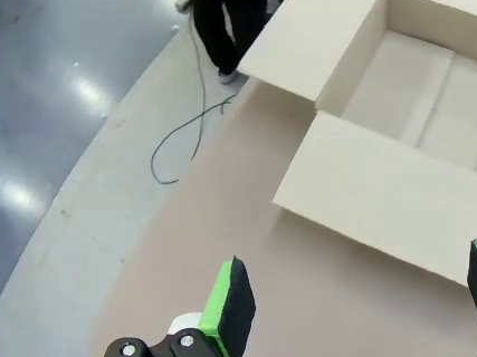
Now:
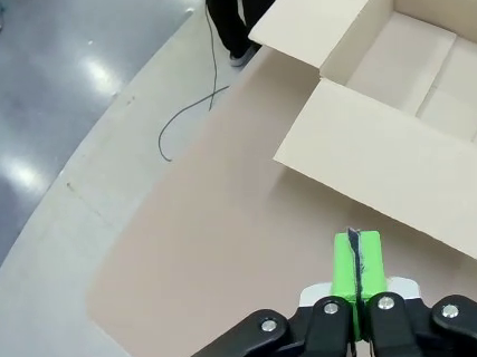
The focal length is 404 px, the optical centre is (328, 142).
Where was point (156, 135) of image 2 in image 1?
[149, 157]
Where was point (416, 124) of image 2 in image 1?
[418, 156]
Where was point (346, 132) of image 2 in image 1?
[347, 170]
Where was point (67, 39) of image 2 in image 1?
[53, 62]
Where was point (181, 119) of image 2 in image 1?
[173, 140]
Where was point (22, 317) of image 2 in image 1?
[25, 347]
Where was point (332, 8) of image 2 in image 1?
[324, 34]
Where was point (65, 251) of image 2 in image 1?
[63, 280]
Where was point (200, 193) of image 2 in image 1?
[197, 235]
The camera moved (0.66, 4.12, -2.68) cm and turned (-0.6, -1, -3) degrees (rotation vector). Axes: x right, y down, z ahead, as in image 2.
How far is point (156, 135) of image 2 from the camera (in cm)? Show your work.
Same point in image 1: (149, 157)
Lens distortion: too large to triangulate
Depth by eye: about 165.8 cm
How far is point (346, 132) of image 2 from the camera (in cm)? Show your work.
Same point in image 1: (347, 170)
Lens distortion: small
With the camera's turn undone = (347, 170) rotated by (0.6, 1, 3) degrees = (353, 167)
Disparity in y = 167 - 132 = 35 px
Pixels from centre = 167 - 142 = 25 px
Depth = (focal length * move down - pixels from centre * move ahead) / disparity = (404 * 4.12 - 25 * (-2.68)) / 35 = (1664.48 - (-67)) / 35 = 1731.48 / 35 = 49.5 cm
